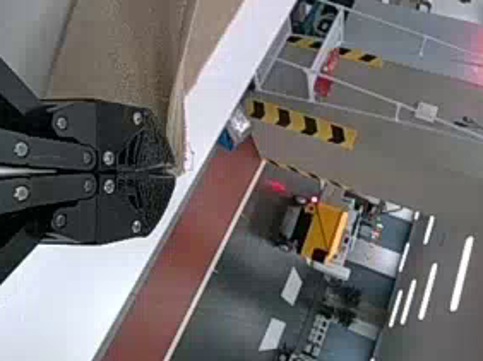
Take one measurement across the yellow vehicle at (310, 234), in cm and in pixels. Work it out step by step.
Real span ≈ 70.1 cm
Edges: (303, 255), (322, 203)
Span in pixels = √((322 − 303)² + (255 − 203)²) = 55 px
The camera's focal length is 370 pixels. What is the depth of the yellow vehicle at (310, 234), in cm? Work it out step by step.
Depth = focal length × real span ÷ span in pixels = 370 × 70.1 ÷ 55 = 471.6 cm
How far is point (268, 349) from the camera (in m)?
6.87
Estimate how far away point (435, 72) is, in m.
2.50
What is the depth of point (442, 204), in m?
2.59
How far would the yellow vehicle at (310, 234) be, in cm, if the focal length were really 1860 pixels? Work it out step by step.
Depth = focal length × real span ÷ span in pixels = 1860 × 70.1 ÷ 55 = 2370.7 cm
